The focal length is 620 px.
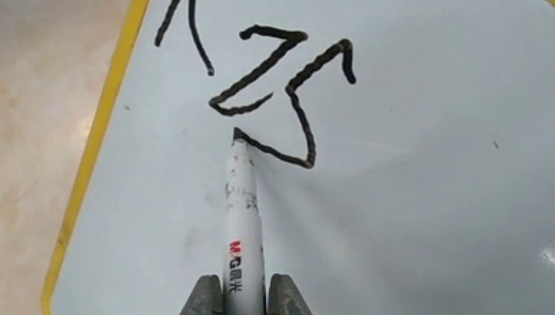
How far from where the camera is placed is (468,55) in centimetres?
13.9

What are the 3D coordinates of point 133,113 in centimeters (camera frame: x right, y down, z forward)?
(-4.9, -1.5, 21.3)

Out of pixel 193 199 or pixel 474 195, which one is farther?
pixel 193 199

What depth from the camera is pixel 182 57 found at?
0.190 meters

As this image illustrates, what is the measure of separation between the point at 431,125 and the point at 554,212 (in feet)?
0.112

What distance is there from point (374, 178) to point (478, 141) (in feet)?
0.101

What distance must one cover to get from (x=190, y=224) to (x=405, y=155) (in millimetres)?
89

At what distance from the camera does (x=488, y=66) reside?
0.451 ft

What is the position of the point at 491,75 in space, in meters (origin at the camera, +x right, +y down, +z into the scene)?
(0.047, -0.018, 0.138)

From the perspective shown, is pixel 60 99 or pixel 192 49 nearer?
pixel 192 49

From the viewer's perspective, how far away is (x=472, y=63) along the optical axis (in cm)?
13.9

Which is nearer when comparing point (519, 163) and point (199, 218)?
point (519, 163)

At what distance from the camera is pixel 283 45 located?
168 millimetres

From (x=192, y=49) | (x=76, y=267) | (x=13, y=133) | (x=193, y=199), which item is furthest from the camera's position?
(x=13, y=133)

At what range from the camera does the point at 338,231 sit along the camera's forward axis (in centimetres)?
17.8

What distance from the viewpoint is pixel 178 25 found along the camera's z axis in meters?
0.187

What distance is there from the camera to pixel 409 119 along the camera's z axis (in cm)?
15.3

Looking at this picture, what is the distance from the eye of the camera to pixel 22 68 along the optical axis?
1.269 feet

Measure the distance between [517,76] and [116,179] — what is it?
15.0 cm

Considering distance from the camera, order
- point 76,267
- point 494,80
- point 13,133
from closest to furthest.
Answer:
point 494,80, point 76,267, point 13,133

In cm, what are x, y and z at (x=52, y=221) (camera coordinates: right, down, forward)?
(-13.4, 3.8, 36.3)

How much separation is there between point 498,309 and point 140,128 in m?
0.128

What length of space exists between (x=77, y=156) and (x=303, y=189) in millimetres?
228
